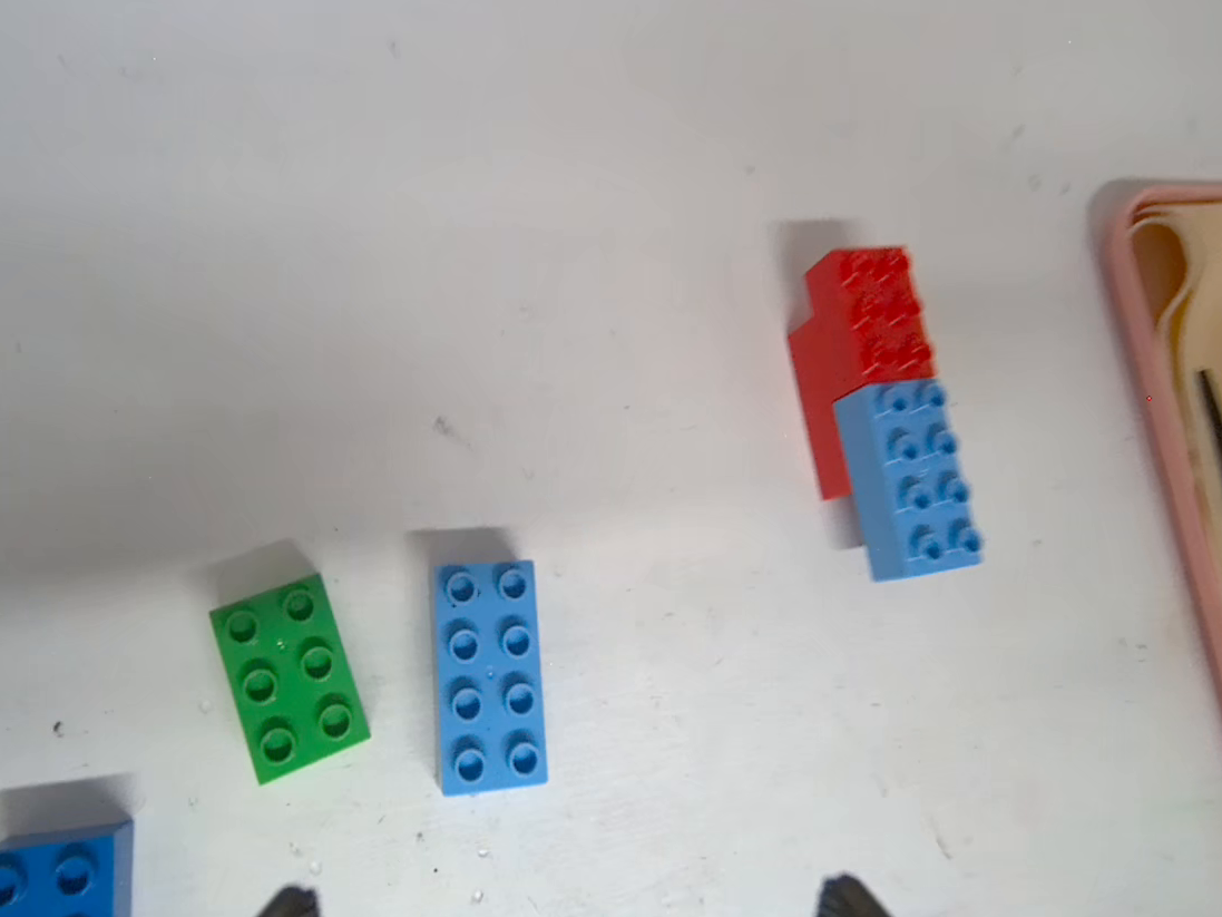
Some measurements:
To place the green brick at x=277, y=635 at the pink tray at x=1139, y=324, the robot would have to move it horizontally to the right in the image.
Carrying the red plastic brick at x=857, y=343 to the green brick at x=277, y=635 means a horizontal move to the left in the frame.
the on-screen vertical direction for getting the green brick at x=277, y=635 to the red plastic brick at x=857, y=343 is up
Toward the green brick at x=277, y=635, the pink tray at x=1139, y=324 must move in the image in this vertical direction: down.
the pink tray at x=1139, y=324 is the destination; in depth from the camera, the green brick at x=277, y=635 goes farther
